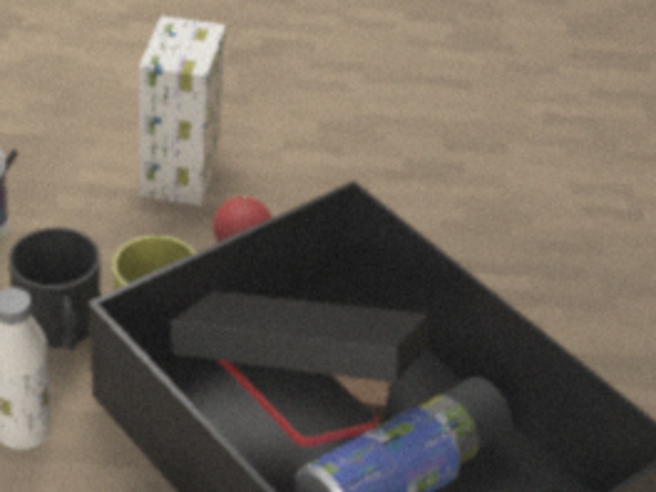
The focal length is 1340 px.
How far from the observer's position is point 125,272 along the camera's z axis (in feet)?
4.177

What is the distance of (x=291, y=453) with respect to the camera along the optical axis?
1179 mm

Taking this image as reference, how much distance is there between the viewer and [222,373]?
124.3cm

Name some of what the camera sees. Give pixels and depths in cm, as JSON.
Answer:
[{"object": "can", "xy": [376, 475], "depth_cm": 102.0}]

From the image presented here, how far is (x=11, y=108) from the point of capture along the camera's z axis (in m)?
1.528

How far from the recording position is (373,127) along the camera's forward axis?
156.0 cm

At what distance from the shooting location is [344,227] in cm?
131.7

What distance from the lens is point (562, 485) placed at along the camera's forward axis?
3.885 ft
